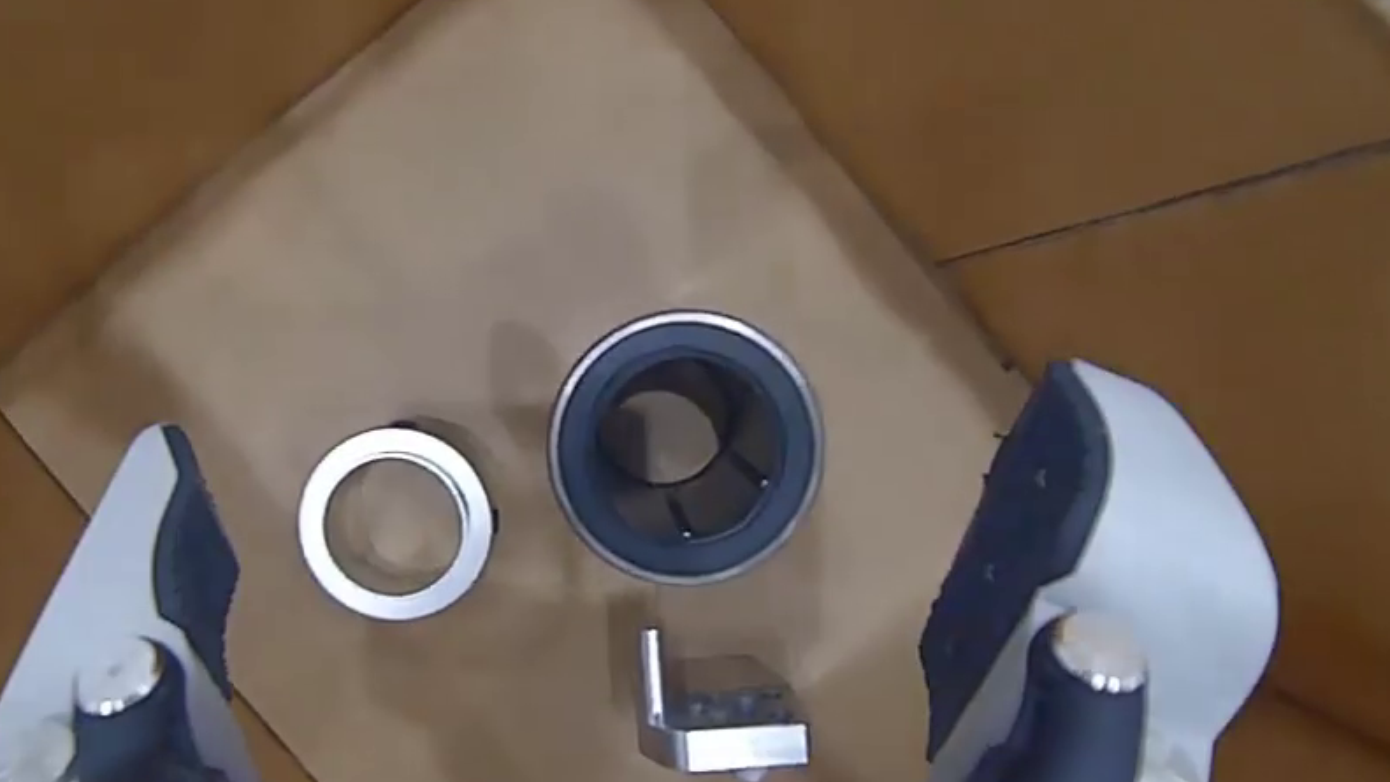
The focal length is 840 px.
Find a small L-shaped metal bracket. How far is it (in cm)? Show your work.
Pixel: (716, 709)
Endpoints: (640, 702), (795, 702)
Size in pixels = 795 - 640 = 155 px
Physical size ≈ 3.9 cm
Depth = focal length · physical size / size in pixels = 840 · 3.9 / 155 = 21.1 cm
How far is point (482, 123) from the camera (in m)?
0.218
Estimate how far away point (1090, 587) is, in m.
0.075
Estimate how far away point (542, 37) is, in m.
0.217
